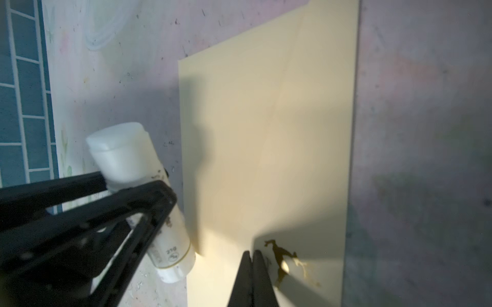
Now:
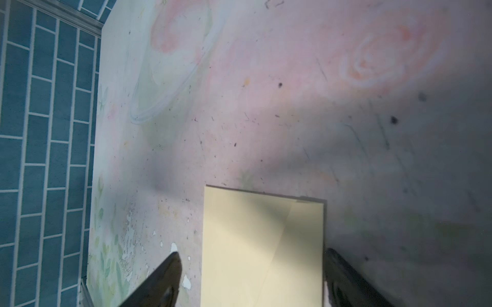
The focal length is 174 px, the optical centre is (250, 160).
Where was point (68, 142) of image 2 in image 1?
[14, 86]
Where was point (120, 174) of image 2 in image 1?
[84, 122]
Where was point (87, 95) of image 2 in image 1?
[30, 22]
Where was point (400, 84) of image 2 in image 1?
out of view
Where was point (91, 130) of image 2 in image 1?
[44, 73]
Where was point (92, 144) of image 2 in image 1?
[48, 91]
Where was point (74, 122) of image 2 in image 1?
[18, 59]
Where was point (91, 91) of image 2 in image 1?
[34, 18]
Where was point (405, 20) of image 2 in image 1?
out of view
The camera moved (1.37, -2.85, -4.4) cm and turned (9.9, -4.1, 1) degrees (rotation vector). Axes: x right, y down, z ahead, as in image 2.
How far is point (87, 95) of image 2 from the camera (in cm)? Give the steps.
In image 1: (30, 22)
Lens distortion: small, but non-square pixels can throw off triangulation
Depth by eye ≈ 54.3 cm
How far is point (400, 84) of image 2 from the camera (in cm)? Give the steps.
In image 1: out of view, so can't triangulate
Depth by eye ≈ 8.1 cm
